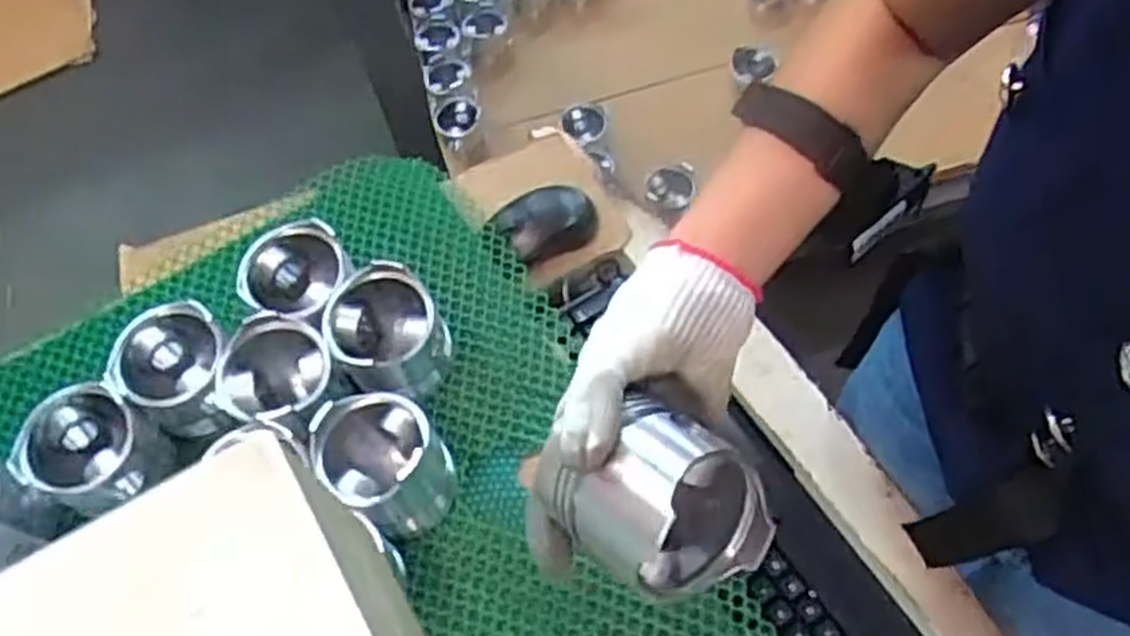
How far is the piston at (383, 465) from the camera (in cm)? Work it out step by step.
Edge pixels: (312, 465), (453, 465)
Real size ≈ 9.2 cm
Apparent size = 453 − 312 = 141 px
Focal length ≈ 910 px
Distance from the camera = focal length × real size / apparent size = 910 × 9.2 / 141 = 59.4 cm
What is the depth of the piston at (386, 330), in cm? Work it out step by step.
Edge pixels: (350, 277), (430, 393)
Real size ≈ 10.0 cm
Apparent size = √((430 − 350)² + (393 − 277)²) = 141 px
Distance from the camera = focal length × real size / apparent size = 910 × 10.0 / 141 = 64.5 cm
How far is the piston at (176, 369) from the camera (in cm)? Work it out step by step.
Edge pixels: (183, 300), (184, 439)
Real size ≈ 9.6 cm
Apparent size = √((184 − 183)² + (439 − 300)²) = 139 px
Distance from the camera = focal length × real size / apparent size = 910 × 9.6 / 139 = 62.8 cm
